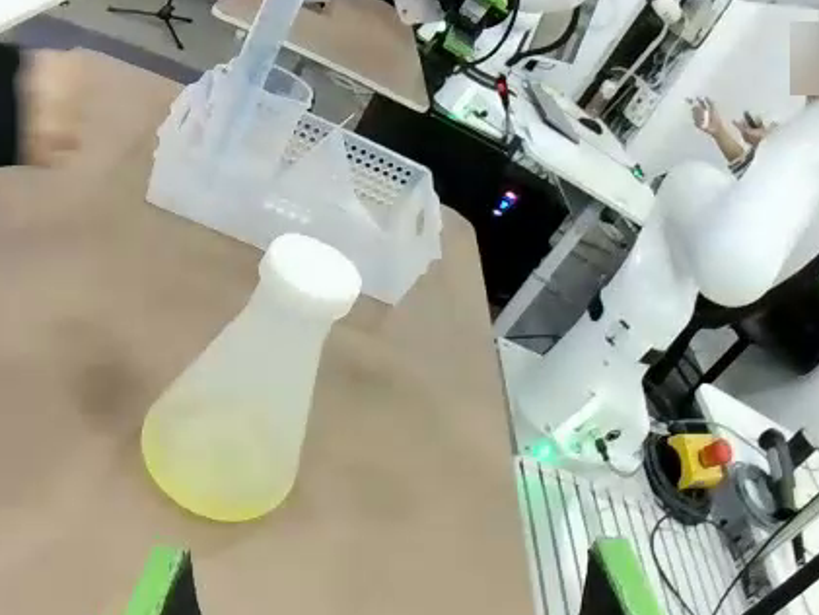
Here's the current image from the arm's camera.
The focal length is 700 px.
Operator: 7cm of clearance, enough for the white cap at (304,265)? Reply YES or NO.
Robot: YES
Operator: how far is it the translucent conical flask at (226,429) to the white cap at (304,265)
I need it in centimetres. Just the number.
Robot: 10.3
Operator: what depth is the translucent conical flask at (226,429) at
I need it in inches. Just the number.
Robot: 15.0
